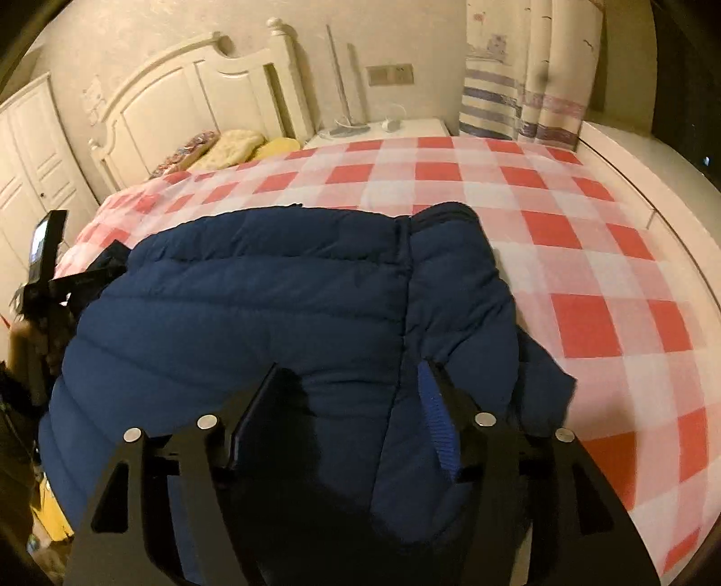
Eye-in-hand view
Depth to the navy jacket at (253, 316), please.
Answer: Its depth is about 13.7 centimeters.
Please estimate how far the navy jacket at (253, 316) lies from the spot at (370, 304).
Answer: I'd say 6.1 centimeters.
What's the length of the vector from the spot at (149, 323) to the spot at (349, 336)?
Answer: Around 12.4 centimeters.
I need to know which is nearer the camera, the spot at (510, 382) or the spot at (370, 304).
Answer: The spot at (510, 382) sits closer.
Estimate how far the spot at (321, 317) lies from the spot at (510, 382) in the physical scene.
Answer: My estimate is 9.2 centimeters.
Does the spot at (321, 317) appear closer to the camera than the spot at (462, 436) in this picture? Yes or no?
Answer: No.
